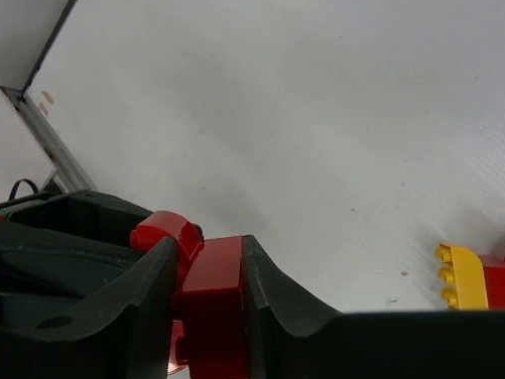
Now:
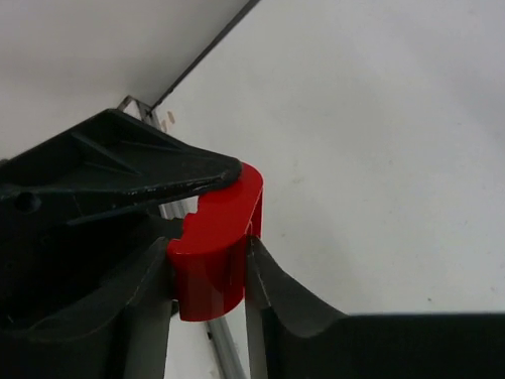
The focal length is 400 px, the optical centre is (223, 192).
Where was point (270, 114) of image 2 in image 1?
[155, 68]
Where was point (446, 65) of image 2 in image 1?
out of view
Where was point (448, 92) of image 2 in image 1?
[323, 6]
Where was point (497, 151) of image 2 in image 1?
[380, 54]
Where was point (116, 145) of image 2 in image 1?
moved
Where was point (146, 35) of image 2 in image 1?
out of view
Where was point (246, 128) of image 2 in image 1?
[134, 89]
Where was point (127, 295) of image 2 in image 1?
on the gripper
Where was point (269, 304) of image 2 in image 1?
on the gripper
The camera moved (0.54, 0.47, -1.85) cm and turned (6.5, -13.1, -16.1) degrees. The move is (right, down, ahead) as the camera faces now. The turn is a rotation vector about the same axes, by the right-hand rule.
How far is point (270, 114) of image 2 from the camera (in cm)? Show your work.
Same point in image 1: (155, 68)
Lens distortion: small
Corrected for the turn = (155, 68) rotated by (-6.5, 13.1, 16.1) degrees = (276, 115)
Parallax in x = 276 - 270 = 6 px, too small to triangulate
Depth by eye ≈ 51.3 cm
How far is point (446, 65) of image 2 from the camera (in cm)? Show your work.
Same point in image 1: out of view, so can't triangulate
Depth by eye ≈ 38.5 cm
